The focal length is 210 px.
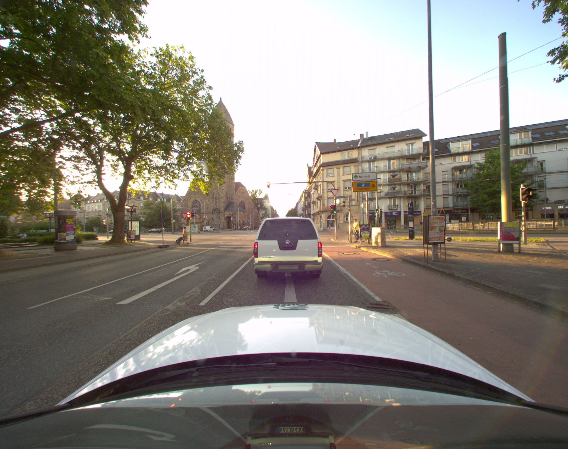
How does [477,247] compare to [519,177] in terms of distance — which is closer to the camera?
[477,247]

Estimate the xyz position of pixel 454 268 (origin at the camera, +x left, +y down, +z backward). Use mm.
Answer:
(-4689, 1247, -5995)

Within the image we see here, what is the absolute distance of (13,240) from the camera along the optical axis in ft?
68.1

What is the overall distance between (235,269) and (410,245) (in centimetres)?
893

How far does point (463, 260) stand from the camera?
7.05 metres

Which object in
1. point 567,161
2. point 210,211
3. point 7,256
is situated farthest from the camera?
point 210,211

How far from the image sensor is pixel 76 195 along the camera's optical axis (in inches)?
900

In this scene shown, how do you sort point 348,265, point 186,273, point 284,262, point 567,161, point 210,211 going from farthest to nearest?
point 210,211 > point 567,161 > point 348,265 > point 186,273 > point 284,262

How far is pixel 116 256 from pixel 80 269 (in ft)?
13.4

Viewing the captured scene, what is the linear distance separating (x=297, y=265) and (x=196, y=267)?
460 cm

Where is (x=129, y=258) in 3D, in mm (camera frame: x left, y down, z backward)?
(8886, 1935, -11927)

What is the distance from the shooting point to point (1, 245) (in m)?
11.9

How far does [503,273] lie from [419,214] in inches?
1880

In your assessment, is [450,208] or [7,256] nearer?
[7,256]

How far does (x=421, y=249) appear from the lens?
379 inches

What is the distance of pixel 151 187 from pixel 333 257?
25.7 metres

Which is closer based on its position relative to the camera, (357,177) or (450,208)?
(357,177)

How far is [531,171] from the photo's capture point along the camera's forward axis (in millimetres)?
39617

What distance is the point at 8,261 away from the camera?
10790mm

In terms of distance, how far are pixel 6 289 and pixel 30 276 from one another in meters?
2.25

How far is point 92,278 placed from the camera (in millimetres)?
6974

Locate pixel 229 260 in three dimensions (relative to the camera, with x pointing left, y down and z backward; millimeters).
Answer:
(2533, 1594, -9244)

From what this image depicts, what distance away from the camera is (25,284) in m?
6.56
